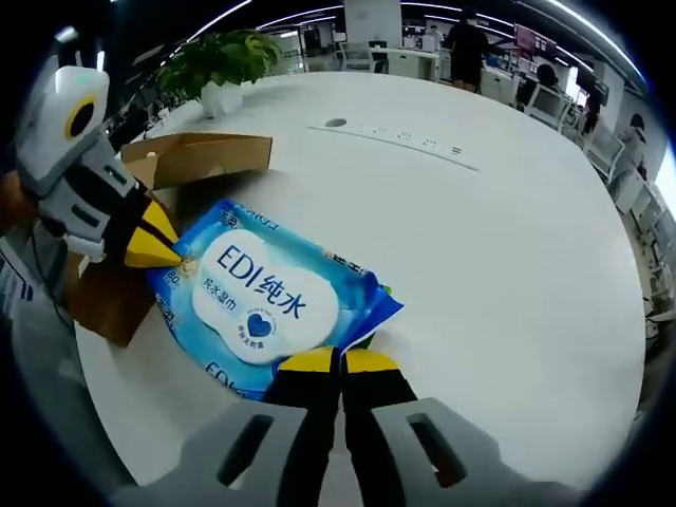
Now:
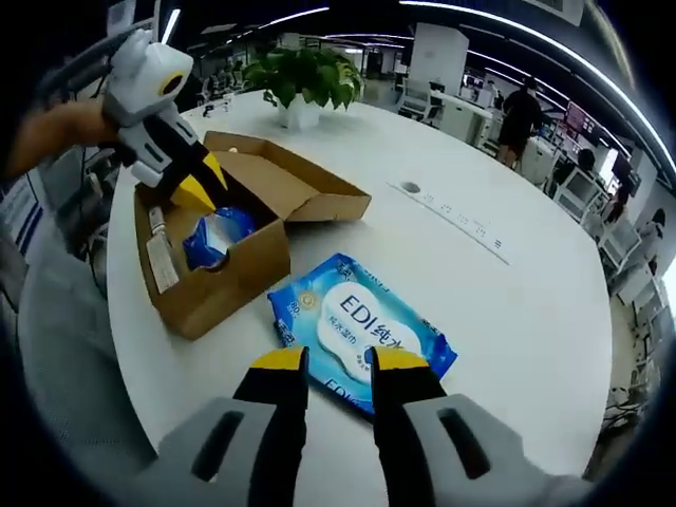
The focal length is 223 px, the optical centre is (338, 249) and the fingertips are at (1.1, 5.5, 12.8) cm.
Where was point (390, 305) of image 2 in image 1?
[285, 247]
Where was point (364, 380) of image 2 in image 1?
[253, 361]
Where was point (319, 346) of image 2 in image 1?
[199, 321]
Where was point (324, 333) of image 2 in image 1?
[200, 301]
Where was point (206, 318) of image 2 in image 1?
[117, 320]
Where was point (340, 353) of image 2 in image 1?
[218, 325]
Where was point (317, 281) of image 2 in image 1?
[197, 241]
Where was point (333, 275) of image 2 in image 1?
[216, 229]
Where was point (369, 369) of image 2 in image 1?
[258, 346]
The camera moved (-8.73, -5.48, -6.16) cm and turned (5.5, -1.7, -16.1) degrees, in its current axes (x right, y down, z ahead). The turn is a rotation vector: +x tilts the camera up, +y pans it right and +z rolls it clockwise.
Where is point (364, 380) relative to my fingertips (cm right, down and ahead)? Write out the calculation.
In image 1: (253, 361)
Lens distortion: too large to triangulate
Estimated depth ≈ 16.8 cm
Right of the camera ≈ 2.3 cm
Down from the camera ≈ 11.4 cm
From the fingertips = (right, down, depth) - fingertips = (2.3, 11.4, 16.8) - (1.1, 5.5, 12.8) = (1.2, 5.9, 4.0) cm
Is that point where the fingertips would close? no
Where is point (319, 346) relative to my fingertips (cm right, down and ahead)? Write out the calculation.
In image 1: (199, 321)
Lens distortion: too large to triangulate
Estimated depth ≈ 18.8 cm
Right of the camera ≈ -1.7 cm
Down from the camera ≈ 8.8 cm
From the fingertips = (right, down, depth) - fingertips = (-1.7, 8.8, 18.8) - (1.1, 5.5, 12.8) = (-2.8, 3.3, 6.0) cm
Is that point where the fingertips would close? no
